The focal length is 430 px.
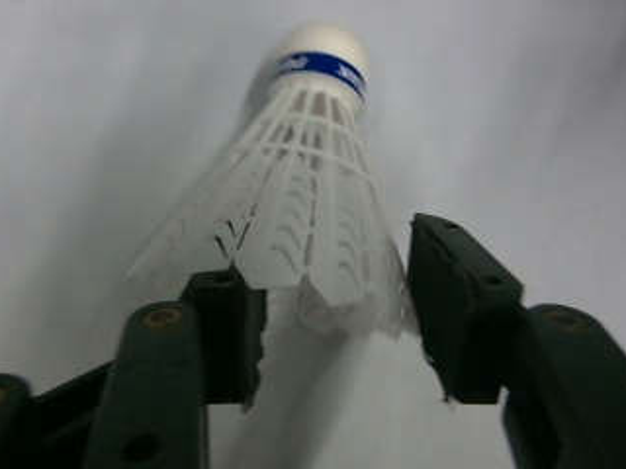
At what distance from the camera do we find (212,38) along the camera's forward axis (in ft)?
0.41

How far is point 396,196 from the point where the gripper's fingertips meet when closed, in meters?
0.03

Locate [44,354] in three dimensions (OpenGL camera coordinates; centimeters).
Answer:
(-7.7, -3.5, -11.9)

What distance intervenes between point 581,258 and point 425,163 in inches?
2.36

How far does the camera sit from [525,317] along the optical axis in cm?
7.0

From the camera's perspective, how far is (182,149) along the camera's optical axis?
0.12 metres

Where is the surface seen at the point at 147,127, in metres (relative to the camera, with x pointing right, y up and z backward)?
(-0.049, 0.031, -0.123)

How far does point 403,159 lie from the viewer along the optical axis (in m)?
0.13

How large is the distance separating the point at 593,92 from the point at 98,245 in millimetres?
162

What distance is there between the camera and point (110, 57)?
0.12 m

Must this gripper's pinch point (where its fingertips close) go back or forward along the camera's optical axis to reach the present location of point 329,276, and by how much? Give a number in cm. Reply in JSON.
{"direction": "back", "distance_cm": 3.7}

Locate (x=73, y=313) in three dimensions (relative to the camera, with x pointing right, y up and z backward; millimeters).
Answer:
(-69, -23, -120)

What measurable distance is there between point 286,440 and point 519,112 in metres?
0.12

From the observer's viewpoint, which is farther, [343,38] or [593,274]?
[593,274]

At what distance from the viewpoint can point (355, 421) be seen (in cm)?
12.9

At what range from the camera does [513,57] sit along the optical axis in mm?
136

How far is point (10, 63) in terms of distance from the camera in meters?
0.12

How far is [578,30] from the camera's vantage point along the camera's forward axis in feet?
0.46

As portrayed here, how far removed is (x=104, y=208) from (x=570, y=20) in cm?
15.7

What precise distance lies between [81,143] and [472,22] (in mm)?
125

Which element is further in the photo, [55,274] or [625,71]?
[625,71]

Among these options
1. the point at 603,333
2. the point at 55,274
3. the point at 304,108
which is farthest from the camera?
the point at 55,274

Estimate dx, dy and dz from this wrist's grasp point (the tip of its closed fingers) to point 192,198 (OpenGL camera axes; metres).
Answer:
(-0.040, 0.018, -0.006)

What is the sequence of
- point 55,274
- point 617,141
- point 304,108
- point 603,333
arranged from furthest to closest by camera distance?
point 617,141 > point 55,274 > point 304,108 > point 603,333

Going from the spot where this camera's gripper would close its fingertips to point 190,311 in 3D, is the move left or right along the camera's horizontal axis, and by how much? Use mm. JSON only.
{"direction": "left", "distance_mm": 26}

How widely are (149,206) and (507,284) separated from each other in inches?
3.79
